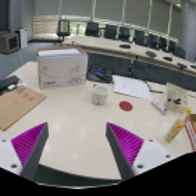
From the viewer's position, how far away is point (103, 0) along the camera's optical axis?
12.894 feet

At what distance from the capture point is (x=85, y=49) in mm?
1881

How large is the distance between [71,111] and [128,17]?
18.151 ft

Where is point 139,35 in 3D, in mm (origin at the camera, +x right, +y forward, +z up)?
(1875, 4446, 2527)

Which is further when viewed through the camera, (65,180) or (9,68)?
(9,68)

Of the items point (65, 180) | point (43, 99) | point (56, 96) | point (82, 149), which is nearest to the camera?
point (82, 149)

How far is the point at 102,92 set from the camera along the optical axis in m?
0.753

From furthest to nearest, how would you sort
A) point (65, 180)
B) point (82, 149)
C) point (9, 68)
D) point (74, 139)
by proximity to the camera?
1. point (9, 68)
2. point (65, 180)
3. point (74, 139)
4. point (82, 149)

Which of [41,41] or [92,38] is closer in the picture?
[92,38]

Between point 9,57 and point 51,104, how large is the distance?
11.707ft

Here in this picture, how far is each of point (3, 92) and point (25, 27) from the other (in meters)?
4.513

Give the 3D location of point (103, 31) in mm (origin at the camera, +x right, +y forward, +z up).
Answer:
(329, 4717, 2853)

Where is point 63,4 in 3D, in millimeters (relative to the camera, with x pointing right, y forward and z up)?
(-1325, 3831, 3866)

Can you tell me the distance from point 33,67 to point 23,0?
4144 millimetres

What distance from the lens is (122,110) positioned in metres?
0.710

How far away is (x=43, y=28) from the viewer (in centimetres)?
435.5

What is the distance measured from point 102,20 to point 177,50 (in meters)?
3.401

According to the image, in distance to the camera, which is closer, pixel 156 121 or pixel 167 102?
pixel 156 121

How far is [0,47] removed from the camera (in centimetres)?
278.7

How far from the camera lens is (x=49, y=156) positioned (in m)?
0.411

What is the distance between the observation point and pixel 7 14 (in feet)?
8.395

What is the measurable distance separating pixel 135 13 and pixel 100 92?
216.49 inches

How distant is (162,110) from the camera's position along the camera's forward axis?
726 mm
